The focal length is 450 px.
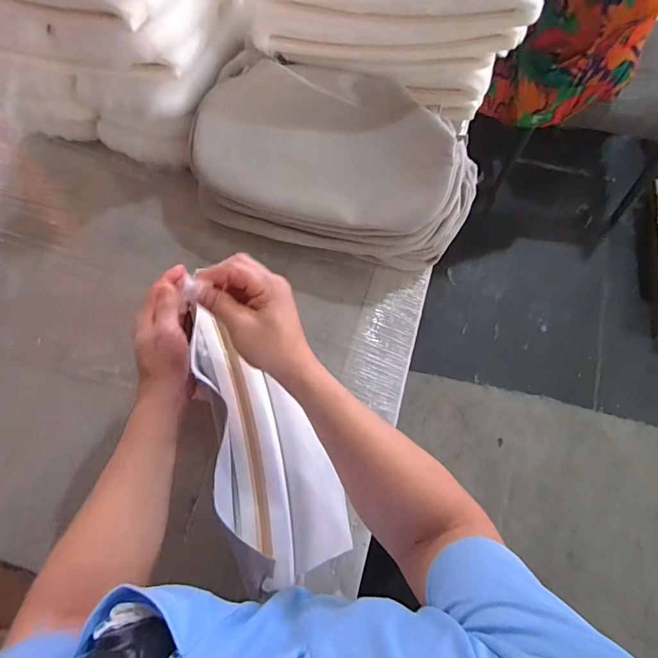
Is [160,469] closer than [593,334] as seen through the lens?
Yes

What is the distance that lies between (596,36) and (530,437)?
1.125m

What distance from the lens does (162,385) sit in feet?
1.579

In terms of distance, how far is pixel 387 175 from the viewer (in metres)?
0.714

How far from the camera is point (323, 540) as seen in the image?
0.554 m

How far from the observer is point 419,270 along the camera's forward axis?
33.30 inches

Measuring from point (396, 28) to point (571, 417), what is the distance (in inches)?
49.65

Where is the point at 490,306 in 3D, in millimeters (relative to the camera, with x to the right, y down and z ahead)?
(565, -77, 1570)

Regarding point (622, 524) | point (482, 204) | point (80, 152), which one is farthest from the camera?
point (482, 204)

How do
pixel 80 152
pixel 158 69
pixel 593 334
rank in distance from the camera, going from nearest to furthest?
pixel 158 69 < pixel 80 152 < pixel 593 334

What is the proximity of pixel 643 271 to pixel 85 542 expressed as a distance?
1866mm

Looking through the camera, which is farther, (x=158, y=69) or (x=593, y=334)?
(x=593, y=334)

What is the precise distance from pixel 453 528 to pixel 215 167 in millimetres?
665

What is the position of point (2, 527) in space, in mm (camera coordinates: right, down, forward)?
(-495, 301, 682)

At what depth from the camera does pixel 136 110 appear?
31.25 inches

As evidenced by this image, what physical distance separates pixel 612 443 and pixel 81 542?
5.014 ft

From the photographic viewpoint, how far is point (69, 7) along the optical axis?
672 mm

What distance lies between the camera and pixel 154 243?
0.867 m

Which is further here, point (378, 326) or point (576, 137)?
point (576, 137)

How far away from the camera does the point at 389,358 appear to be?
778 millimetres

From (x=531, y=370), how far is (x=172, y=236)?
126.0 cm

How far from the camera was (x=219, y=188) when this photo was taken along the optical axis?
79.0 cm

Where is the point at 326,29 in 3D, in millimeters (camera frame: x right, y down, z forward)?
(-5, -516, 774)
